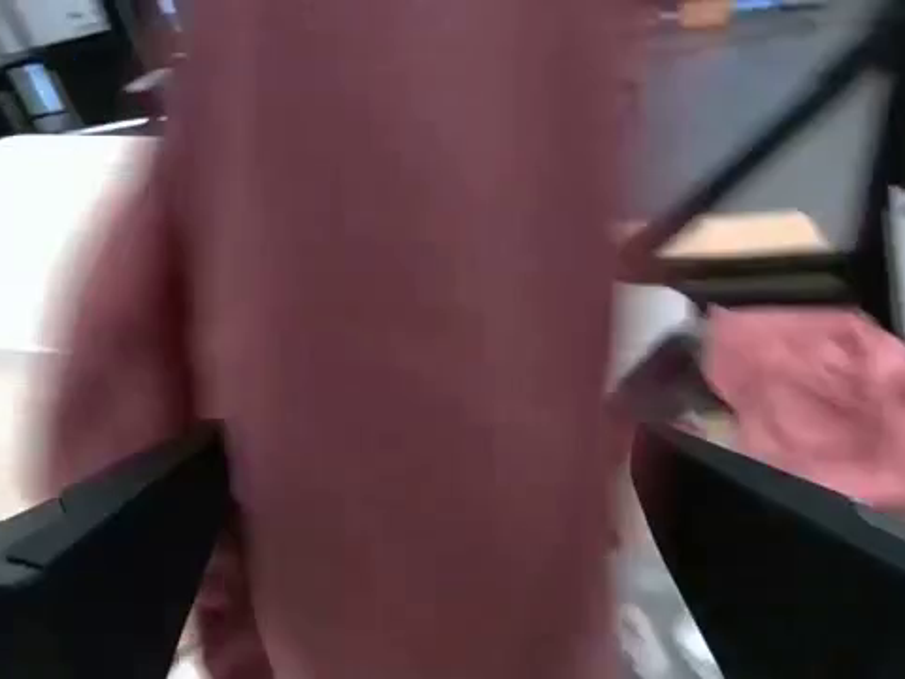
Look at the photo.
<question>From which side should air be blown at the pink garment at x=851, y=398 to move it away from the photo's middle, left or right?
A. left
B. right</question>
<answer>A</answer>
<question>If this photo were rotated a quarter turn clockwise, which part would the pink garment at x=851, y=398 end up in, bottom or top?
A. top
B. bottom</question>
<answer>B</answer>
